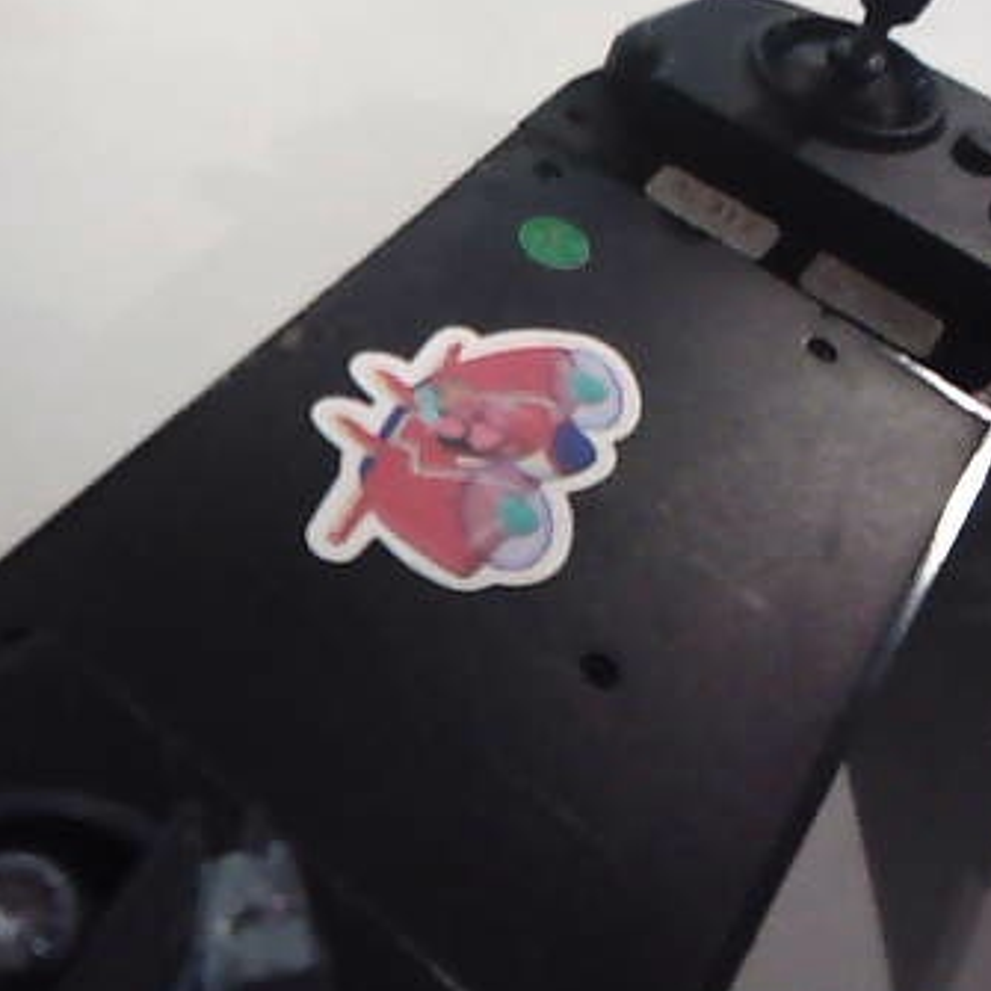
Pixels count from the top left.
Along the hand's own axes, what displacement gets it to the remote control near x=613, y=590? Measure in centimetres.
Right 3.9 centimetres / down 2.1 centimetres / forward 5.4 centimetres

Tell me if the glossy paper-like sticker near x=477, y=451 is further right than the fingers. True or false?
True

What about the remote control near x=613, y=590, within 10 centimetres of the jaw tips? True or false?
True

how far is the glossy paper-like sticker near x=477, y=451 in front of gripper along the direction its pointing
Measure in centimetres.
6.8 centimetres

